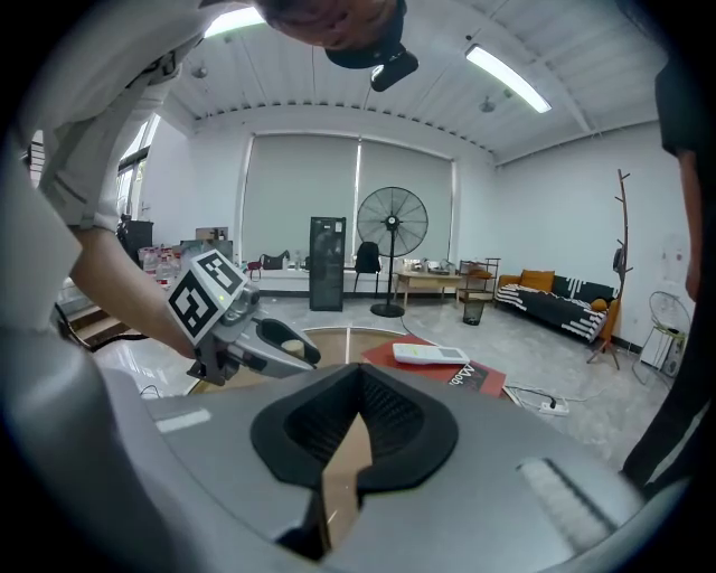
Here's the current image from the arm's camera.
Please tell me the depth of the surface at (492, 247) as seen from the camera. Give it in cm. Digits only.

278.1

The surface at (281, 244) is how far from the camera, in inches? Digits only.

91.5

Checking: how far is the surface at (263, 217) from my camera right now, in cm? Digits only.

220.5

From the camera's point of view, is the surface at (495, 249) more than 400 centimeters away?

Nope.

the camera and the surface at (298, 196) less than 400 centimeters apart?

Yep.

